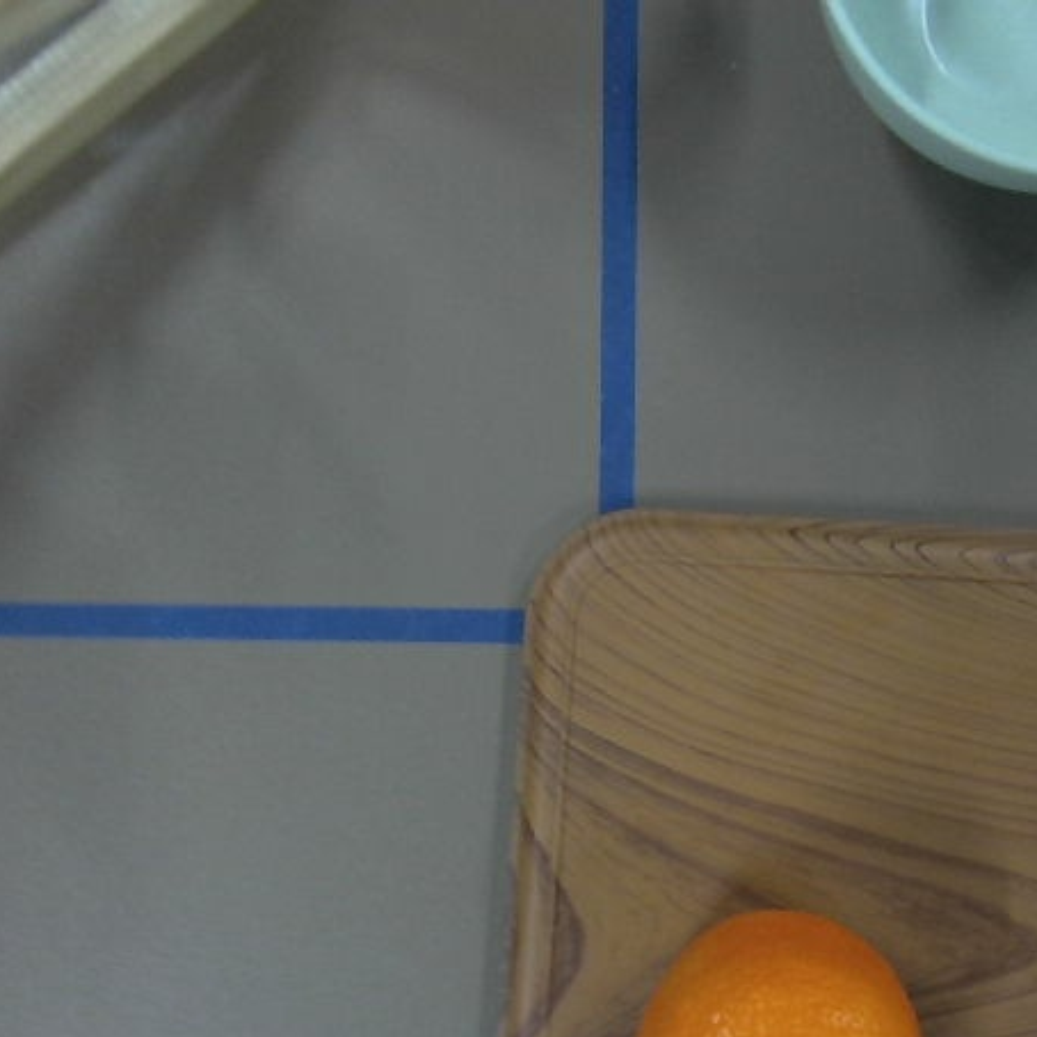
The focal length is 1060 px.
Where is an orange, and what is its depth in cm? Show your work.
Location: (777, 1006)
Endpoints: (649, 1003), (910, 1003)
Size in the image = 910 - 649 = 261 px
Physical size ≈ 6.2 cm
Distance = focal length · physical size / size in the image = 1060 · 6.2 / 261 = 25.2 cm
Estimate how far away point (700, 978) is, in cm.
25.4
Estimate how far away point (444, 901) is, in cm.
30.4
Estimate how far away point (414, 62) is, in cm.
30.9
